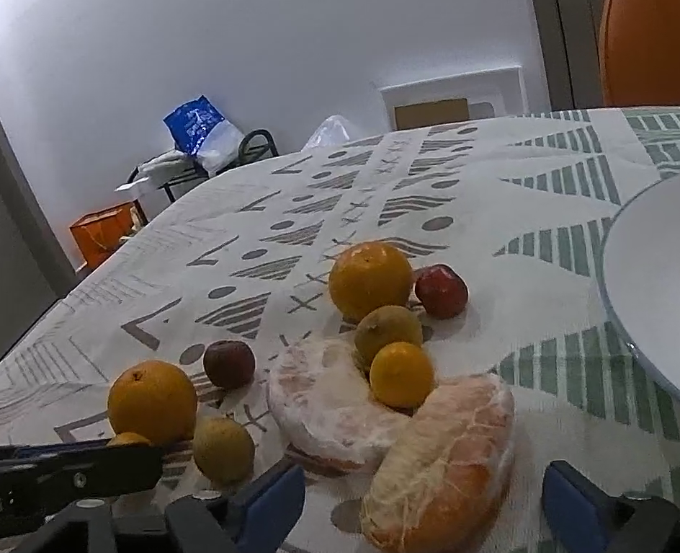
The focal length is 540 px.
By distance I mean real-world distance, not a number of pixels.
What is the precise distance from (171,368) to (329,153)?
0.343 meters

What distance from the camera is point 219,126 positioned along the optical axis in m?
1.968

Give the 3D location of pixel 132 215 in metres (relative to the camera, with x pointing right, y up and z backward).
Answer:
(-0.926, 0.284, -2.269)

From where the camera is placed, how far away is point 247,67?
6.173 feet

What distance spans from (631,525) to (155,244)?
0.472m

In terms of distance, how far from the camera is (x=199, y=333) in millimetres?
304

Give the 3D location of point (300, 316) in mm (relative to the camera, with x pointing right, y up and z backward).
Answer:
(-21, -20, -282)

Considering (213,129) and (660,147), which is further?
(213,129)

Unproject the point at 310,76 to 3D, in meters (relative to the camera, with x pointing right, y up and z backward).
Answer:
(-0.122, 0.709, -1.818)

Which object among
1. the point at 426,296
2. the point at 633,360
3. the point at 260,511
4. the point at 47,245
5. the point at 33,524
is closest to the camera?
the point at 260,511

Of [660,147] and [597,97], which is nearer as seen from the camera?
[660,147]

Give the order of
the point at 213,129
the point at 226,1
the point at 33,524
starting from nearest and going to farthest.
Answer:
the point at 33,524 < the point at 226,1 < the point at 213,129

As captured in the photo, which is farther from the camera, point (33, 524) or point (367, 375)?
point (367, 375)

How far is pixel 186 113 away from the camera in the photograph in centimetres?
189.3

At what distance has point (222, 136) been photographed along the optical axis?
194.3cm

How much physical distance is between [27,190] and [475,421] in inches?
113.47

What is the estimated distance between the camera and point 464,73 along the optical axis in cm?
159.7

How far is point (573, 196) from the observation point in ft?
0.980

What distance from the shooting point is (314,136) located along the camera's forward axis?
1737 mm

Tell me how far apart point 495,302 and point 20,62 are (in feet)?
9.300

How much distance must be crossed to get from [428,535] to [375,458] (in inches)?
1.60

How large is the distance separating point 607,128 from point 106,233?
2.419m

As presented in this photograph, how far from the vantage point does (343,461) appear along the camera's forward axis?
178mm
